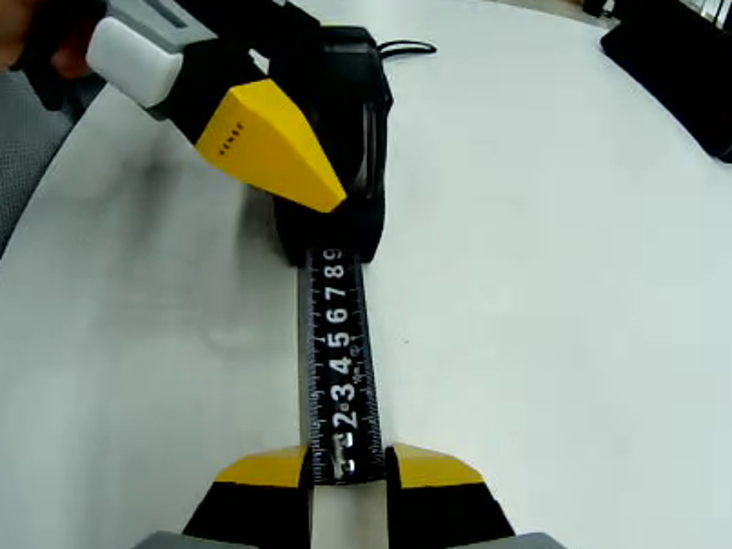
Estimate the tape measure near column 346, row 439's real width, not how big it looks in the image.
2.2 centimeters
